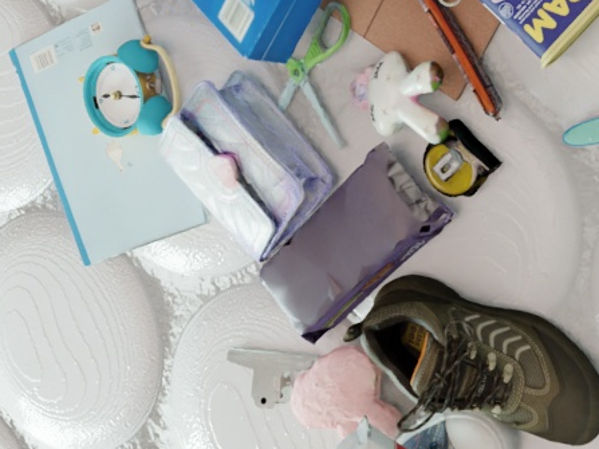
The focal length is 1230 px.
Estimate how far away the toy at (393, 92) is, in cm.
110.7
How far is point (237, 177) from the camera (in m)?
1.16
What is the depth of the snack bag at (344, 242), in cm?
114.9
